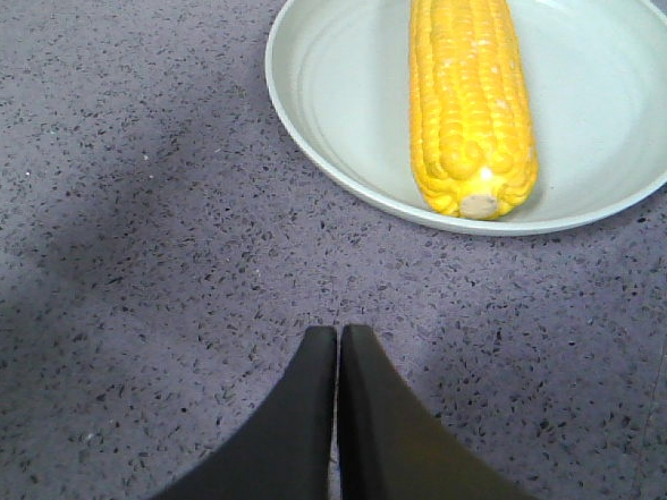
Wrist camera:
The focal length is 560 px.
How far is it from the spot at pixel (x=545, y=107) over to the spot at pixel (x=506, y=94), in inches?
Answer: ~2.5 inches.
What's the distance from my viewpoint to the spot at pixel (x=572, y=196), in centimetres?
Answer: ~23.5 centimetres.
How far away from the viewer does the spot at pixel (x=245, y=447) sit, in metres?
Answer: ~0.074 metres.
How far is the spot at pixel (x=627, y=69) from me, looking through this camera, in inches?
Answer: ~11.0 inches.
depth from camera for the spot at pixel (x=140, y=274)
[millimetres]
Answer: ~226 millimetres.
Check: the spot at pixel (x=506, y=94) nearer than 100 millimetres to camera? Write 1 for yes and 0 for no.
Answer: 0
